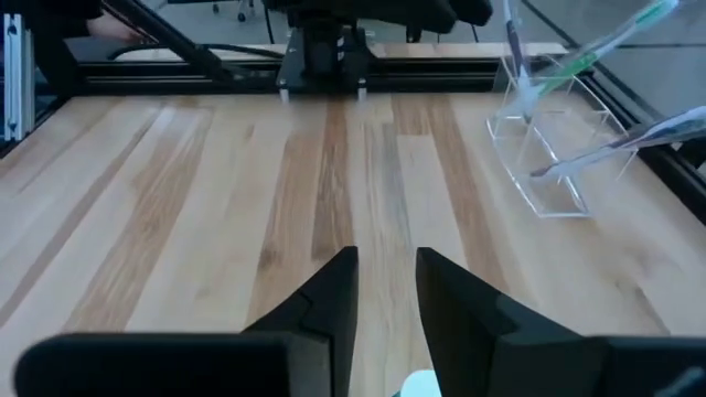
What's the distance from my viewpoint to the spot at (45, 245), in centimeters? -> 31.5 cm
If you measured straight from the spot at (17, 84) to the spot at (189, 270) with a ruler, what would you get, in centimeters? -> 36.4 cm
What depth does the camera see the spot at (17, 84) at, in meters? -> 0.432 m
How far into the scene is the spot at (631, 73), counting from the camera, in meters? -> 2.554 m
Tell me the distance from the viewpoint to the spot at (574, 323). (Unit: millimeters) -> 260 mm
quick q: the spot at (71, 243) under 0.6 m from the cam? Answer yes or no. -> yes
